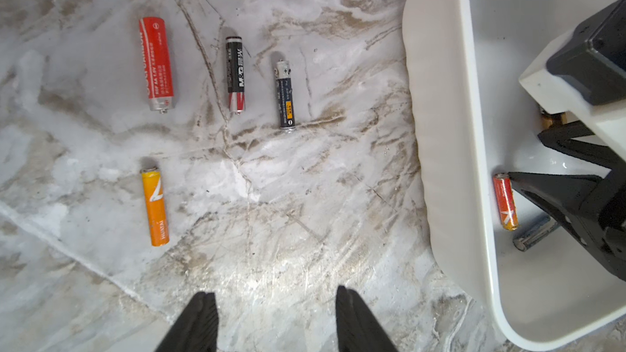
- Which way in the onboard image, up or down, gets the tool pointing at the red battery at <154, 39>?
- Up
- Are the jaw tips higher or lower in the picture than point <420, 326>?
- Higher
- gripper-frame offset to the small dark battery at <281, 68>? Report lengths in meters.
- 0.002m right, 0.039m up, 0.122m forward
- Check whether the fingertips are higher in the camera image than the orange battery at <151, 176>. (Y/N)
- N
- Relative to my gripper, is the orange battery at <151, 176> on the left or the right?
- Left
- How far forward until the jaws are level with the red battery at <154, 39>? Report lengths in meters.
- ~0.107m
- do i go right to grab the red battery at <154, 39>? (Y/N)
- N
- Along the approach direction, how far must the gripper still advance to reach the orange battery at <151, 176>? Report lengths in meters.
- ~0.083m
